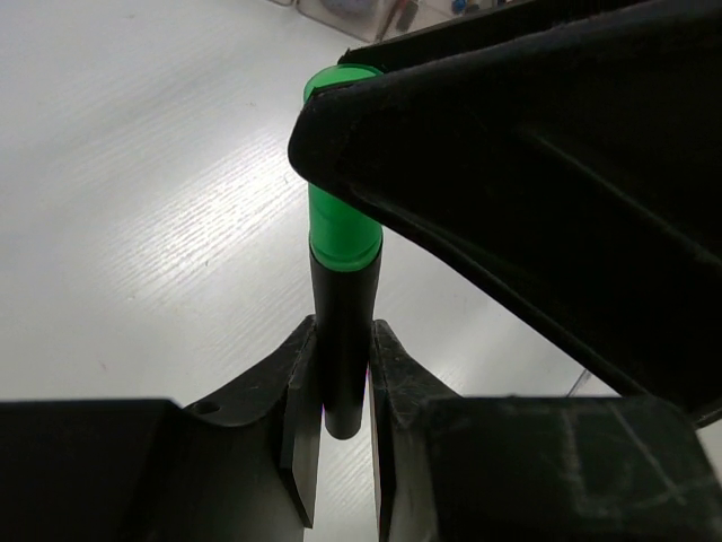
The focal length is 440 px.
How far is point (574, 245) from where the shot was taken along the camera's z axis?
0.07 meters

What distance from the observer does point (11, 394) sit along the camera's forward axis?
0.822ft

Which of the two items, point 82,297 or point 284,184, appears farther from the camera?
point 284,184

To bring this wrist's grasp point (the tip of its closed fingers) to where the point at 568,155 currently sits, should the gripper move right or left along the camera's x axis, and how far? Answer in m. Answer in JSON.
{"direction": "right", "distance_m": 0.035}

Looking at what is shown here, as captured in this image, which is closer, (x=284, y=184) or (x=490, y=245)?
(x=490, y=245)

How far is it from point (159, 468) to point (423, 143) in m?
0.06

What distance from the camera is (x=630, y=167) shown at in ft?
0.20

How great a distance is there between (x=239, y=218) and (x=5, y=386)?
0.17m

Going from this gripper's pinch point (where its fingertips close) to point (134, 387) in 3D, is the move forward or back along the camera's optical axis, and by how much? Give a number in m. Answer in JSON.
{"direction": "forward", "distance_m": 0.121}

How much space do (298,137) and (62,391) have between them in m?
0.27

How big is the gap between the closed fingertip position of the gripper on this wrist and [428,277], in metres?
0.21

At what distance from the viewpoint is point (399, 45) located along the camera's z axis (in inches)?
3.42

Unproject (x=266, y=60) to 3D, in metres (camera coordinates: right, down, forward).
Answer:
(-0.079, -0.176, 0.355)

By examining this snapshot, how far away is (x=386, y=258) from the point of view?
1.139ft

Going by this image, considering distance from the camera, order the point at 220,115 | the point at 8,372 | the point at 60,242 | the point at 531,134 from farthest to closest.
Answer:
the point at 220,115 → the point at 60,242 → the point at 8,372 → the point at 531,134

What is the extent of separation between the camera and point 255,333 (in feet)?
0.99

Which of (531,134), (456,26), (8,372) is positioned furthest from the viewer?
(8,372)

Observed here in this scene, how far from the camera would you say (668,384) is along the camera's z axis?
76 mm

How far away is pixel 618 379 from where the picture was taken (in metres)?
0.08

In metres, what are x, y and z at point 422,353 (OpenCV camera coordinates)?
(0.045, 0.059, 0.338)

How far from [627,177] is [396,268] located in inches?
11.26

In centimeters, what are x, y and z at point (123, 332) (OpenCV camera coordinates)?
(-15.2, 3.5, 27.6)

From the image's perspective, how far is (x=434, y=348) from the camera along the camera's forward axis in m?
0.34

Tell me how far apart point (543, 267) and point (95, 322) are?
11.07 inches

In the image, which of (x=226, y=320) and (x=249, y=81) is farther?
(x=249, y=81)

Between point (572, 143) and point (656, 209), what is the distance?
0.052ft

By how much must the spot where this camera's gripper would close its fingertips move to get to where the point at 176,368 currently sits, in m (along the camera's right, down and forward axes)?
(-0.114, 0.042, 0.132)
